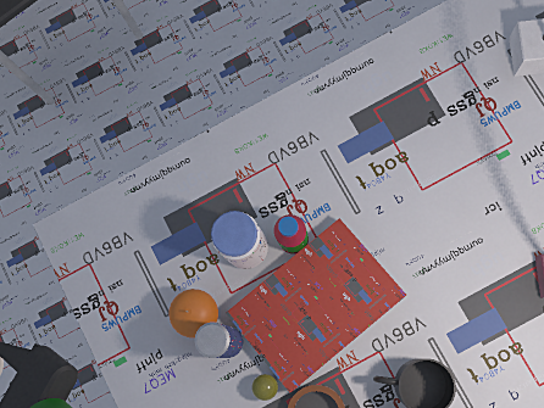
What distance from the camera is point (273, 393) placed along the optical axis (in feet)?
3.206

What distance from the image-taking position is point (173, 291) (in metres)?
1.069

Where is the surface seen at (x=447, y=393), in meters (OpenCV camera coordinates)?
(0.276, 0.301, 0.952)

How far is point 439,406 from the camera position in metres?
0.941

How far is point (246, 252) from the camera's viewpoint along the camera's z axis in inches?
37.35

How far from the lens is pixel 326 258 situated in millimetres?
1025

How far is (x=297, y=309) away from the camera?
1010 mm

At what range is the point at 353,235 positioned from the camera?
1029mm

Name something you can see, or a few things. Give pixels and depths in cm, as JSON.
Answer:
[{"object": "can", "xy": [218, 341], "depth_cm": 90.6}, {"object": "jar", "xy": [239, 239], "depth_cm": 94.4}, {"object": "mug", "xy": [423, 386], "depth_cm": 98.0}]

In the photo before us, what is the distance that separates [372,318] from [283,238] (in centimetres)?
19.6

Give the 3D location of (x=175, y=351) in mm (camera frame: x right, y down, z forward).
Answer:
(-165, 252, 1044)

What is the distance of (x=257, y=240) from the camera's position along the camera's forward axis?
0.959 meters

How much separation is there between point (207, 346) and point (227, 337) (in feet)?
0.103
